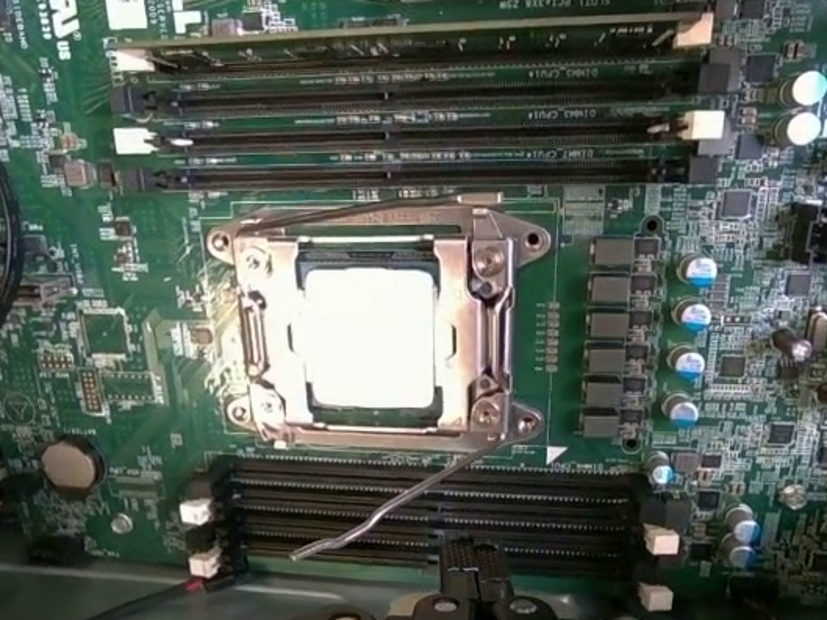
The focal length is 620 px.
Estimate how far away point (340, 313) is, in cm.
18.2
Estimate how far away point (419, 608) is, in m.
0.107
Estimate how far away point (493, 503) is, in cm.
19.7
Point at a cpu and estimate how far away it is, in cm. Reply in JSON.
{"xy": [371, 338], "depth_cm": 18.2}
